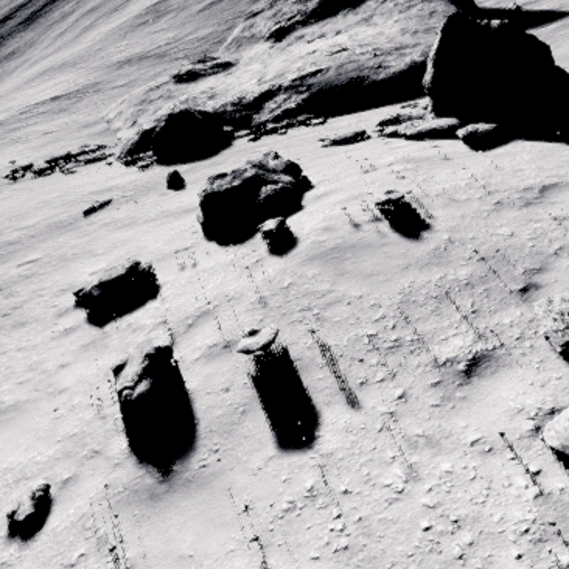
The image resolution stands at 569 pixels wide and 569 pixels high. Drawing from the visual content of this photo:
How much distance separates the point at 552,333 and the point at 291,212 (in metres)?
5.86

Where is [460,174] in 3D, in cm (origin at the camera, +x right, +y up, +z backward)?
(328, 203, -916)

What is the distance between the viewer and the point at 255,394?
583 cm

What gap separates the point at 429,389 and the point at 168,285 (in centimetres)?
553

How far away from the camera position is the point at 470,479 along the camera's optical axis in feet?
13.0

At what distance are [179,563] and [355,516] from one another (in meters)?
1.60

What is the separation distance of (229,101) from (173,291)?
18964mm

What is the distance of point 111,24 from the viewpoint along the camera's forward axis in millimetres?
77565

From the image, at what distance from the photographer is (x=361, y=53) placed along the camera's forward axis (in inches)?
976

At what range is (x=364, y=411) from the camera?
5.12 meters

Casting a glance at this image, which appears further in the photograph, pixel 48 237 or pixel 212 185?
pixel 48 237

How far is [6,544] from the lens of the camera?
537cm

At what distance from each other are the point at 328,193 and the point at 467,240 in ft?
12.5

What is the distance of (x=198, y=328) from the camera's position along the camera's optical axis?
289 inches

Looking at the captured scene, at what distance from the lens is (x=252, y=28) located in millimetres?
40447

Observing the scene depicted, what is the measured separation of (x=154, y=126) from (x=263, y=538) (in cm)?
2384

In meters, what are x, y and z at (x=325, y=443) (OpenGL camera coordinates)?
(0.41, -1.58, -4.92)

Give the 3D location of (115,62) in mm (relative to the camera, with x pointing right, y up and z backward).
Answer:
(-18041, 23770, -53949)

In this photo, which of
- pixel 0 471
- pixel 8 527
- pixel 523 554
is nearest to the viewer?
pixel 523 554

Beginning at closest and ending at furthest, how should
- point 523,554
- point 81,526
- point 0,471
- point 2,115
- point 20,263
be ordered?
point 523,554, point 81,526, point 0,471, point 20,263, point 2,115

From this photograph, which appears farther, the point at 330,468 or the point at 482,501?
the point at 330,468

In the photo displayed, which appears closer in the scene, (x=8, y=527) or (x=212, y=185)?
(x=8, y=527)

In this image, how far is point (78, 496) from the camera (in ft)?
18.0
